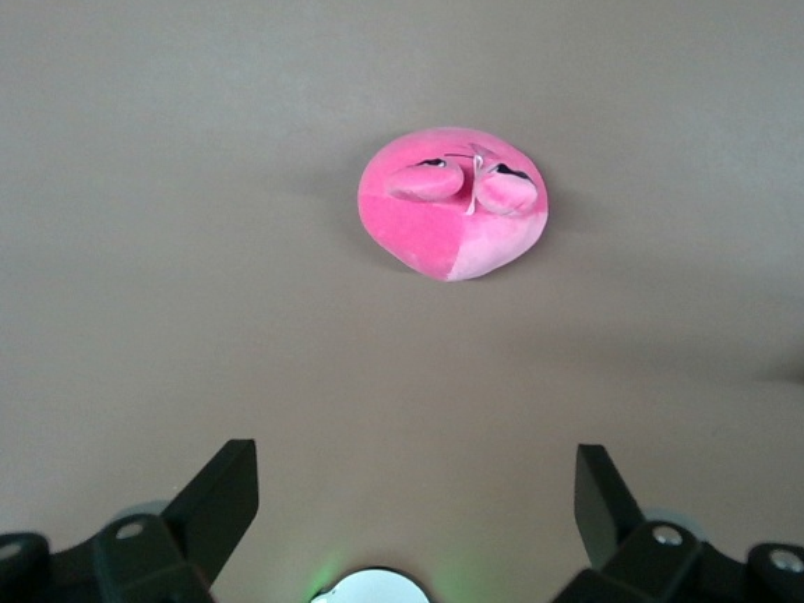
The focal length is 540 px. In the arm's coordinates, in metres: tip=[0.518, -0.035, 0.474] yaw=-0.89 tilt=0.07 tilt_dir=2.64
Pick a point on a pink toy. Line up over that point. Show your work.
Pink toy: at (451, 198)
Where the gripper would land: (470, 280)
Gap right in the picture ≈ -0.009 m
Gap up in the picture ≈ 0.091 m
Picture right, in the arm's axes = (cos(yaw), sin(yaw)) = (cos(-0.89), sin(-0.89)) = (0.629, -0.777)
Picture up, in the arm's axes = (-sin(yaw), cos(yaw)) = (0.777, 0.629)
Move = gap right · picture right + gap up · picture up = -0.009 · (0.629, -0.777) + 0.091 · (0.777, 0.629) = (0.065, 0.064) m
Target = tip + move = (0.518, -0.035) + (0.065, 0.064) = (0.583, 0.029) m
Length of the move = √(0.065² + 0.064²) = 0.091 m
Lined up already (within 0.02 m)? 0.091 ≥ 0.02, so no
